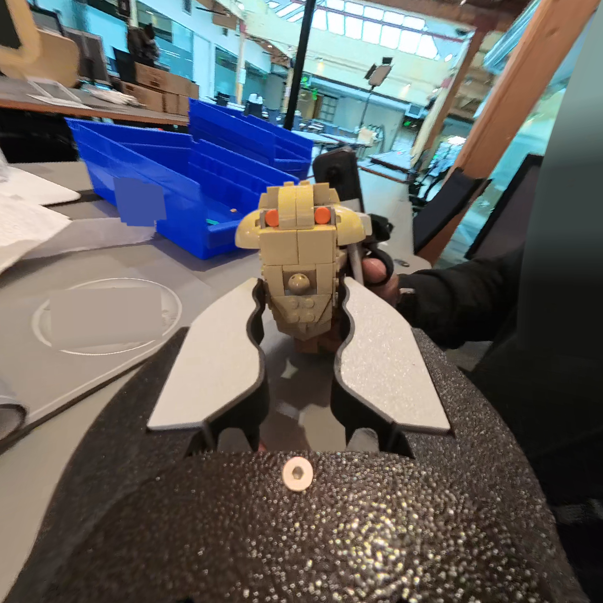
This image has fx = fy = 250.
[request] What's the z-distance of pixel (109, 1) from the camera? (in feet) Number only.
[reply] 14.9
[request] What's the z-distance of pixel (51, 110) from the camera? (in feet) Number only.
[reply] 4.0
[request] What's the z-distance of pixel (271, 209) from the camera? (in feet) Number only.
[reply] 0.4
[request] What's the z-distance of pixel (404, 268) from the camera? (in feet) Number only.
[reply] 1.7
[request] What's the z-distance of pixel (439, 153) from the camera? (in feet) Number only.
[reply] 15.6
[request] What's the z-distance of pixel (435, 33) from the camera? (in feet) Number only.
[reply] 15.6
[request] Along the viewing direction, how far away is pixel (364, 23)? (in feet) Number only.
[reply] 16.3
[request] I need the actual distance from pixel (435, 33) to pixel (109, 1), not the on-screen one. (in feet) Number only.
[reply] 19.6
